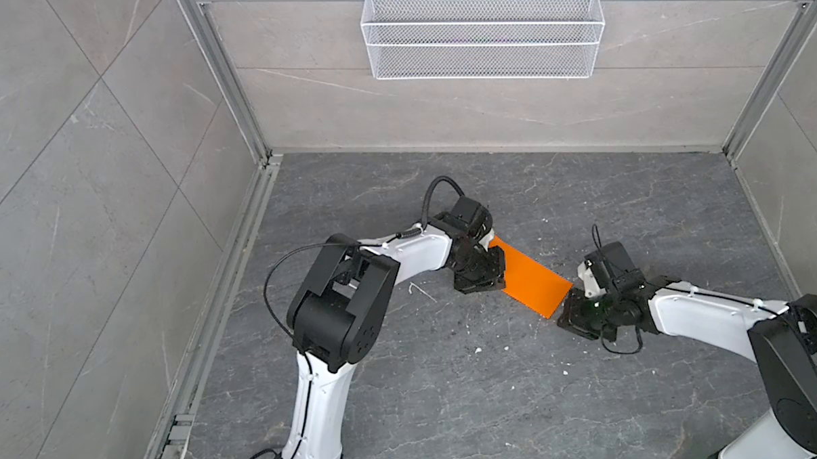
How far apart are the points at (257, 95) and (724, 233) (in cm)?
110.4
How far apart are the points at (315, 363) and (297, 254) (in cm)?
51.2
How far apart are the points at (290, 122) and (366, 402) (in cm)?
70.1
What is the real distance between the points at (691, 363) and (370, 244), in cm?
64.2
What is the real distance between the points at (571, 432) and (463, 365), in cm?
21.2
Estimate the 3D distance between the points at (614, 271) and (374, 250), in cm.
37.0
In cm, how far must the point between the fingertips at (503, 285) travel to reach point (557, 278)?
11.4
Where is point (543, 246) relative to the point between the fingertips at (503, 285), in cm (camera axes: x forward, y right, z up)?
6.4, 9.0, 7.2
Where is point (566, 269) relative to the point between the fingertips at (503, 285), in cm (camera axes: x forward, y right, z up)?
2.7, 13.3, 2.8
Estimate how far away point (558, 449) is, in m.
0.801
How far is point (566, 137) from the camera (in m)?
1.254
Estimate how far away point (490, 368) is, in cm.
88.7
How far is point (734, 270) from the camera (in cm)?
102.3
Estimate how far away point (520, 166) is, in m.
1.212
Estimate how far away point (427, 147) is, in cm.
127.2
